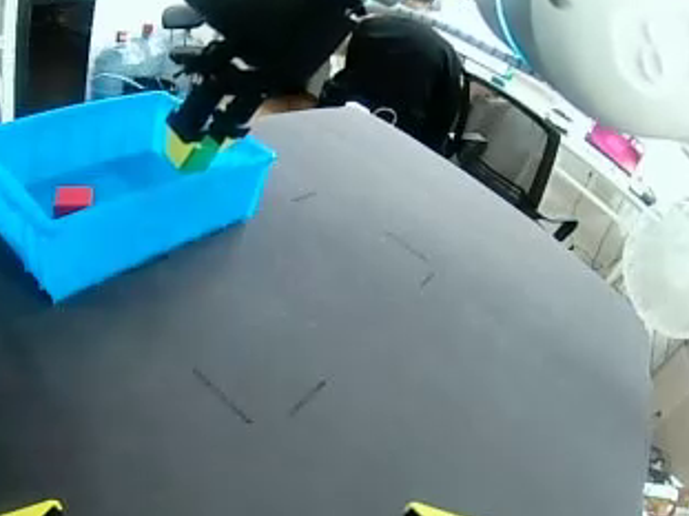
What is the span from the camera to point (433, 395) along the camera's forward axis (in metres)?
0.353

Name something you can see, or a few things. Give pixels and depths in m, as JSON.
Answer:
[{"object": "box", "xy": [83, 242], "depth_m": 0.271}, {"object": "green cube", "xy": [193, 145], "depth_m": 0.334}]

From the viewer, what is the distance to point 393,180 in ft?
2.159

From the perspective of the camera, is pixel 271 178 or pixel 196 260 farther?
pixel 271 178

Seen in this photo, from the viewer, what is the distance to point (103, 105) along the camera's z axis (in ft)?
1.283

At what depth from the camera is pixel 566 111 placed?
2.536 metres

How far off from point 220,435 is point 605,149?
9.260 feet

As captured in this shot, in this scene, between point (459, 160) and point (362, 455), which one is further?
point (459, 160)

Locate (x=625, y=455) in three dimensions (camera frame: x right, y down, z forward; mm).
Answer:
(317, 185, 404)

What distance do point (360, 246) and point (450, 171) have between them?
40.1cm

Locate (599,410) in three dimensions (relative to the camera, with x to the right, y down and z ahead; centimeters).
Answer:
(29.0, 14.8, 44.1)

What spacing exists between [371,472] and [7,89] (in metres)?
1.859

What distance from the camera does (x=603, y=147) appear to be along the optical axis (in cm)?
241.3

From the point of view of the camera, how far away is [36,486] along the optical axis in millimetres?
180

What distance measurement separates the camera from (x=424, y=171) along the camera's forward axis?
2.455 feet

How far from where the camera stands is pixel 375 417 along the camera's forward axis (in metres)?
0.312

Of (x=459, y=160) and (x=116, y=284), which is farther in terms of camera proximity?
(x=459, y=160)

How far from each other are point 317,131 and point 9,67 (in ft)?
4.677
